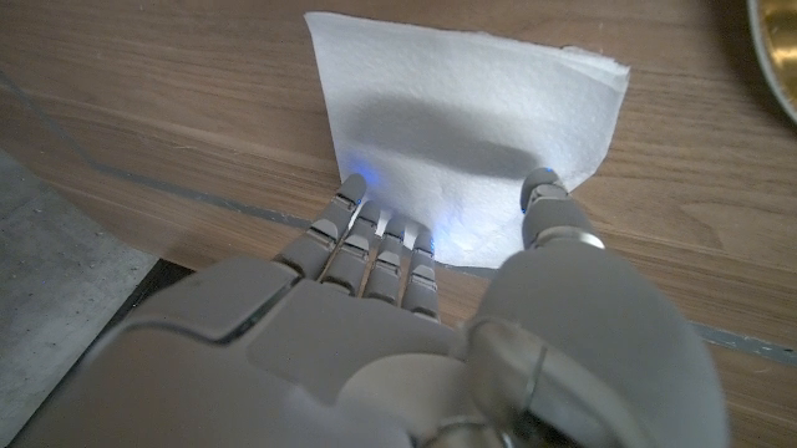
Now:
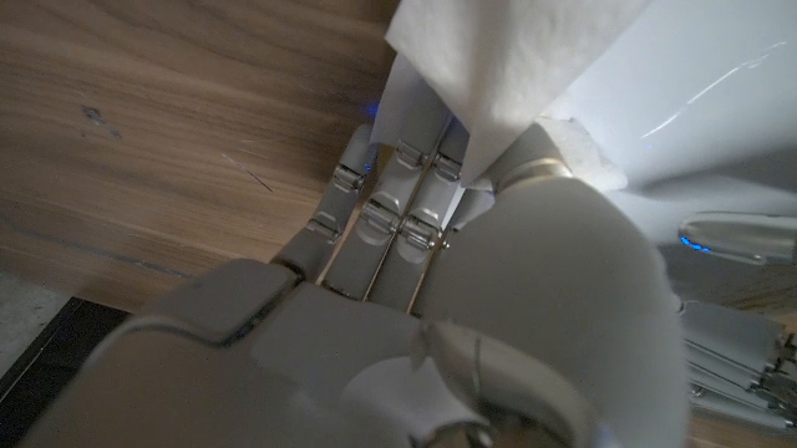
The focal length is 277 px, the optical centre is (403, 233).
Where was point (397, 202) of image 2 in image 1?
moved
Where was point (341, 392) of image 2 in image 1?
moved
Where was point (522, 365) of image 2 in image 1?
moved
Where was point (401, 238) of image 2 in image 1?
moved
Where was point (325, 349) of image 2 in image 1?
moved
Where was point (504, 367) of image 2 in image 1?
moved
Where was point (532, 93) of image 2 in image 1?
moved
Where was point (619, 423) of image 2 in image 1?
moved
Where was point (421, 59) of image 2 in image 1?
moved
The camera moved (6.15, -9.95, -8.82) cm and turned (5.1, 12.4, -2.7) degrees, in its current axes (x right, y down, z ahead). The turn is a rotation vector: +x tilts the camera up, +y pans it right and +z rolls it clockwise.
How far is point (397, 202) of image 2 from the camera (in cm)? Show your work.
In image 1: it moved, so can't triangulate
Depth ≈ 10.3 cm
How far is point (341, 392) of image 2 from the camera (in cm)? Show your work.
In image 1: it moved, so can't triangulate
Depth ≈ 5.4 cm
